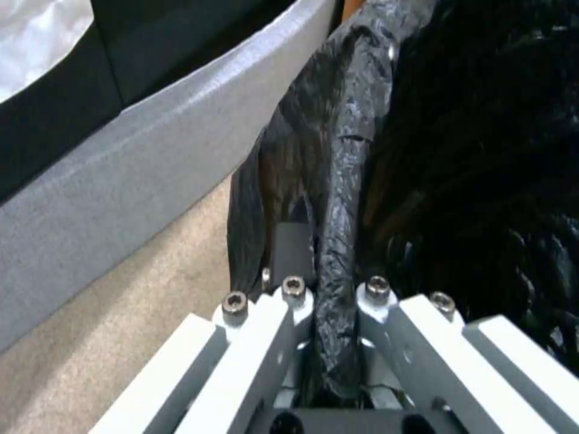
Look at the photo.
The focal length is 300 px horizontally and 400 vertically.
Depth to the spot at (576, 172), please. 17.7 centimeters
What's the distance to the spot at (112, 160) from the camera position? 41.3 centimeters
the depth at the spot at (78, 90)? 35.7 centimeters
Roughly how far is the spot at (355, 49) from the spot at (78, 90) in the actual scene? 37.8 centimeters
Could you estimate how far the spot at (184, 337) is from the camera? 7.6 centimeters
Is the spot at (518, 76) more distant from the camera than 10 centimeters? yes
